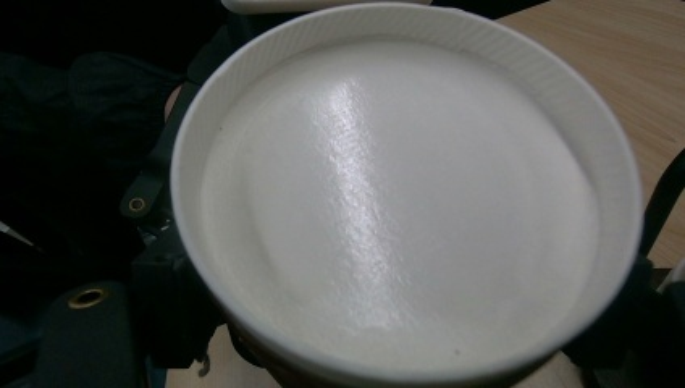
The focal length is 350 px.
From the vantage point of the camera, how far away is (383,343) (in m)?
0.06

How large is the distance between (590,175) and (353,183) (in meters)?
0.06

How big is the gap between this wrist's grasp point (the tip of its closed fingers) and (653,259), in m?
0.21

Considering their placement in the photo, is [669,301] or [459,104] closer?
[669,301]

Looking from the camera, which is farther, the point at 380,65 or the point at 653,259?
the point at 653,259

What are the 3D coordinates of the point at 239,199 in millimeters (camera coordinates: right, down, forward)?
(-23, 1, 78)

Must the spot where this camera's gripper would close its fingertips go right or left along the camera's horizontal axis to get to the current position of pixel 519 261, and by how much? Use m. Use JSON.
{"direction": "right", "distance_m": 0.028}

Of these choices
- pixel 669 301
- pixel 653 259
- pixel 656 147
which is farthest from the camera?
pixel 656 147

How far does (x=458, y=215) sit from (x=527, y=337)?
0.03m

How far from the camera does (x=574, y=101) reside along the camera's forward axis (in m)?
0.08

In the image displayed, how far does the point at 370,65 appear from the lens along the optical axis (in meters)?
0.10

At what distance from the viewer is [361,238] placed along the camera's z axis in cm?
7.5

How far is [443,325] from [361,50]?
7.5 cm

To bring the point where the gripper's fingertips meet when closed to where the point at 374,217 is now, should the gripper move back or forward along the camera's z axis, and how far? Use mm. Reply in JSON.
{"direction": "back", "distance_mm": 35}

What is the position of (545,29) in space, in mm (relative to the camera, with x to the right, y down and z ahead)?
(253, -204, 430)

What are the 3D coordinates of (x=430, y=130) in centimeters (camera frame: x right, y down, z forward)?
(2.3, -1.6, 8.9)

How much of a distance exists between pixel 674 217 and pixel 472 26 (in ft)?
0.76

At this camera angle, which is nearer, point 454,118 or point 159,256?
point 159,256

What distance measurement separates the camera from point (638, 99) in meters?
0.31

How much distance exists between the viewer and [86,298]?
64 mm

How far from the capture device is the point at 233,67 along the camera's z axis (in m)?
0.09

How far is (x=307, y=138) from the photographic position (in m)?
0.09

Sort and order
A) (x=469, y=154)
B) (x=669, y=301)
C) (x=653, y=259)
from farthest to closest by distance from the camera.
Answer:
(x=653, y=259) → (x=469, y=154) → (x=669, y=301)

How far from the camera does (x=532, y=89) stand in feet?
0.30

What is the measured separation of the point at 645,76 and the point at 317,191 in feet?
1.29

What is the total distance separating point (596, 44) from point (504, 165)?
415 mm

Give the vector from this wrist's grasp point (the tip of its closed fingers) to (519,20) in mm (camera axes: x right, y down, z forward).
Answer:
(228, -240, 349)
